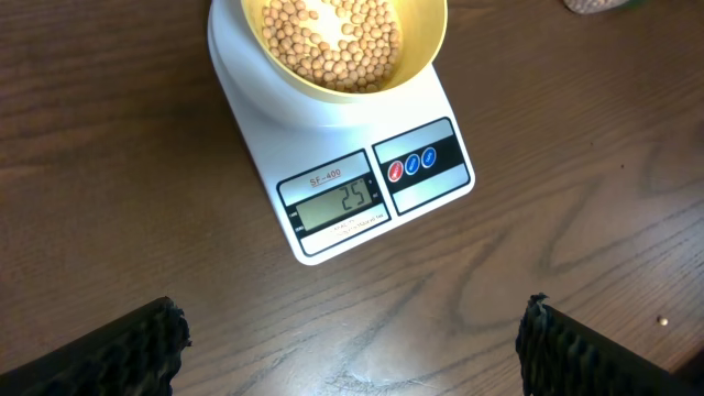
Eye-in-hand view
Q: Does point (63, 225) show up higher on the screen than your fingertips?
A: Yes.
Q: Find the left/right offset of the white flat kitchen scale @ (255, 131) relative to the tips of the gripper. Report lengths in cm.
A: Left 6.6 centimeters.
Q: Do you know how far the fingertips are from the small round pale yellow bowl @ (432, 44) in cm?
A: 17.7 centimeters.
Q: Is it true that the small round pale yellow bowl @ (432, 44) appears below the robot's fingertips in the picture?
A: No.
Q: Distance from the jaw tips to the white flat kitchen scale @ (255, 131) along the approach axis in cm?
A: 16.1 centimeters.
